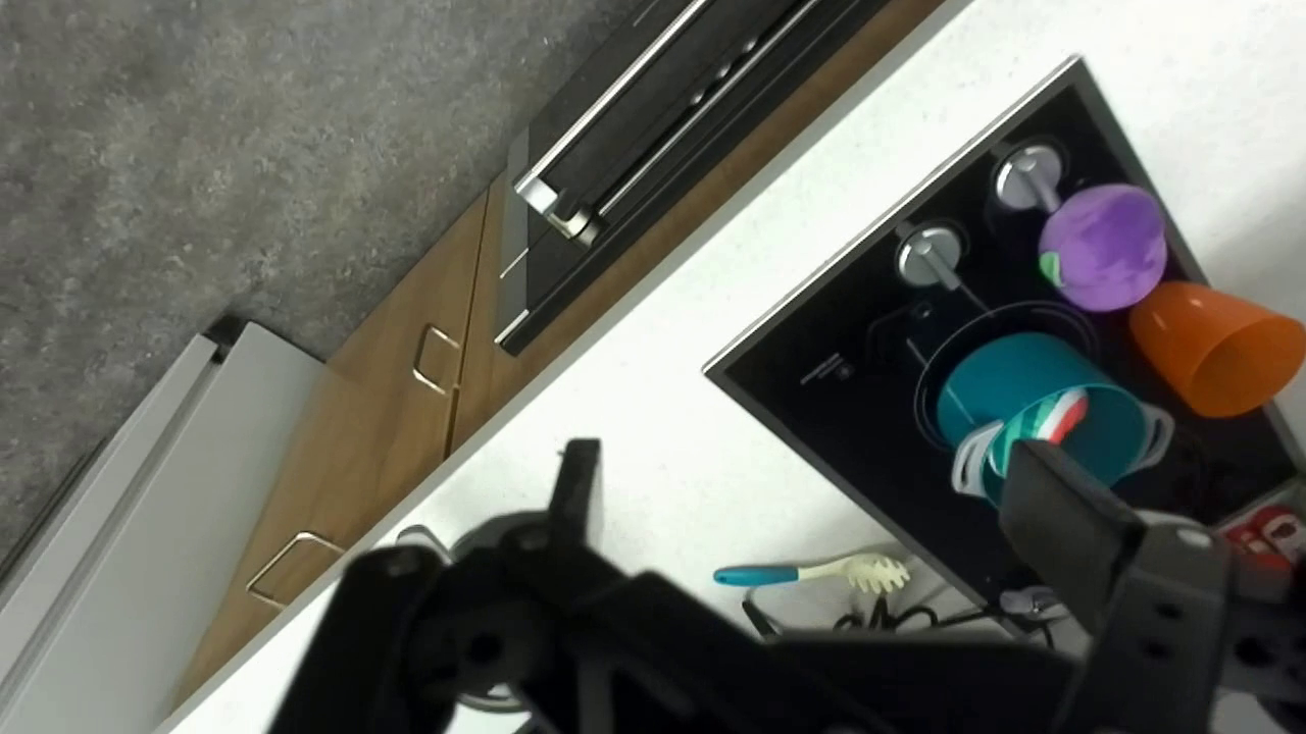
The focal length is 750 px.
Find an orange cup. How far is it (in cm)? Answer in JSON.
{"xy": [1221, 345], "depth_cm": 48.9}
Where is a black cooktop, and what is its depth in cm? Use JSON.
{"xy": [818, 373], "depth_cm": 53.4}
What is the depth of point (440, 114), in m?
1.26
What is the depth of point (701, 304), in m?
0.49
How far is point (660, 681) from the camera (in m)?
0.08
